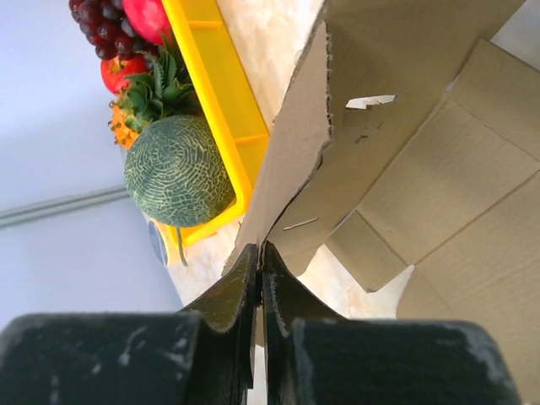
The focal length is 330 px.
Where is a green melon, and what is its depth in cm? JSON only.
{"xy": [175, 173], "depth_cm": 30.7}
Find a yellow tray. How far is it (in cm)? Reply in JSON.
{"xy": [229, 105], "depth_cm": 30.4}
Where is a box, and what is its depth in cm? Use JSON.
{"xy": [423, 179], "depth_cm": 21.0}
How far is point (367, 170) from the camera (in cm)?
22.4
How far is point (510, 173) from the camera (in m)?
0.170
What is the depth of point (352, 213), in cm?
26.6
